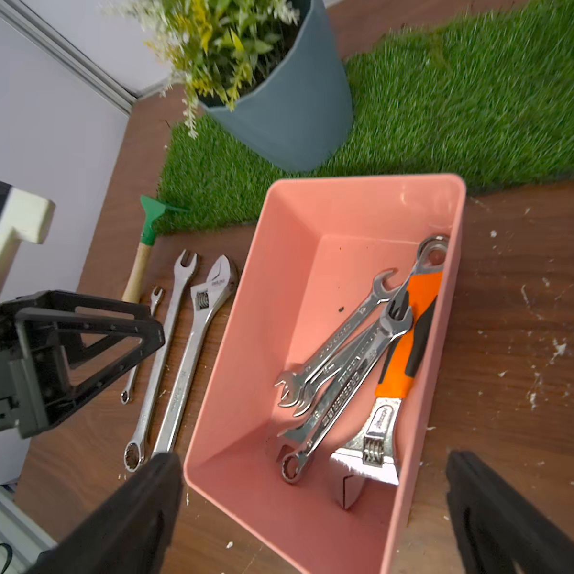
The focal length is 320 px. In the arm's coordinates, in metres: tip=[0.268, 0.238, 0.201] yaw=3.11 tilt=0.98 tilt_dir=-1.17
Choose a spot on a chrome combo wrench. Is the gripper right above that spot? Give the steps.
Chrome combo wrench: pixel (308, 435)
Spot straight below the gripper: (423, 447)
Error right in the image ≈ -0.089 m
Error up in the image ≈ 0.006 m
Image right, in the arm's axes = (cos(yaw), sin(yaw)) = (cos(3.11), sin(3.11)) = (-1.000, 0.032)
Image up, in the arm's axes = (-sin(yaw), cos(yaw)) = (-0.032, -1.000)
Move = error right × image right + error up × image up = -0.089 × (-1.000, 0.032) + 0.006 × (-0.032, -1.000) = (0.089, -0.009) m
New position = tip + move = (0.268, 0.238) + (0.089, -0.009) = (0.357, 0.229) m
Length of the move = √(0.089² + (-0.009)²) = 0.089 m
Lined up (within 0.02 m)? 0.089 ≥ 0.02, so no
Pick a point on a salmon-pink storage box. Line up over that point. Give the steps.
Salmon-pink storage box: pixel (344, 228)
Spot straight below the gripper: (423, 447)
Error right in the image ≈ -0.043 m
Error up in the image ≈ 0.178 m
Image right, in the arm's axes = (cos(yaw), sin(yaw)) = (cos(3.11), sin(3.11)) = (-1.000, 0.032)
Image up, in the arm's axes = (-sin(yaw), cos(yaw)) = (-0.032, -1.000)
Move = error right × image right + error up × image up = -0.043 × (-1.000, 0.032) + 0.178 × (-0.032, -1.000) = (0.037, -0.179) m
New position = tip + move = (0.268, 0.238) + (0.037, -0.179) = (0.305, 0.059) m
Length of the move = √(0.037² + (-0.179)²) = 0.183 m
Lined up to begin with (within 0.02 m)? 0.183 ≥ 0.02, so no
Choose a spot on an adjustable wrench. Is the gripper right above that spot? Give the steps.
Adjustable wrench: pixel (210, 293)
Spot straight below the gripper: (423, 447)
Error right in the image ≈ -0.223 m
Error up in the image ≈ 0.152 m
Image right, in the arm's axes = (cos(yaw), sin(yaw)) = (cos(3.11), sin(3.11)) = (-1.000, 0.032)
Image up, in the arm's axes = (-sin(yaw), cos(yaw)) = (-0.032, -1.000)
Move = error right × image right + error up × image up = -0.223 × (-1.000, 0.032) + 0.152 × (-0.032, -1.000) = (0.218, -0.159) m
New position = tip + move = (0.268, 0.238) + (0.218, -0.159) = (0.486, 0.079) m
Length of the move = √(0.218² + (-0.159)²) = 0.270 m
Lined up (within 0.02 m)? 0.270 ≥ 0.02, so no
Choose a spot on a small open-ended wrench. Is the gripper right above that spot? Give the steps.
Small open-ended wrench: pixel (156, 292)
Spot straight below the gripper: (423, 447)
Error right in the image ≈ -0.335 m
Error up in the image ≈ 0.178 m
Image right, in the arm's axes = (cos(yaw), sin(yaw)) = (cos(3.11), sin(3.11)) = (-1.000, 0.032)
Image up, in the arm's axes = (-sin(yaw), cos(yaw)) = (-0.032, -1.000)
Move = error right × image right + error up × image up = -0.335 × (-1.000, 0.032) + 0.178 × (-0.032, -1.000) = (0.329, -0.189) m
New position = tip + move = (0.268, 0.238) + (0.329, -0.189) = (0.597, 0.049) m
Length of the move = √(0.329² + (-0.189)²) = 0.379 m
Lined up (within 0.02 m)? 0.379 ≥ 0.02, so no
